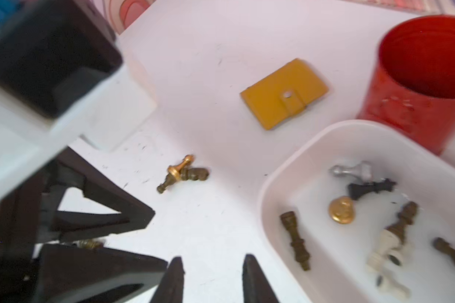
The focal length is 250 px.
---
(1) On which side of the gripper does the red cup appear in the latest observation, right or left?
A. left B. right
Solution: B
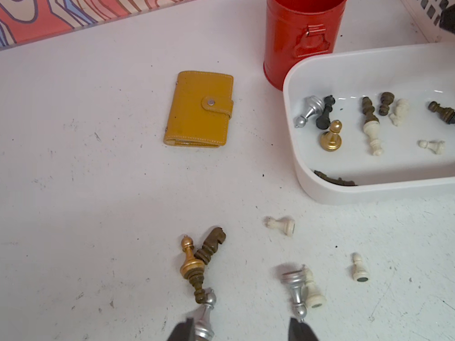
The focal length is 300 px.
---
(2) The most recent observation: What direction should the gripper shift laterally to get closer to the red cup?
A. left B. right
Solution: B
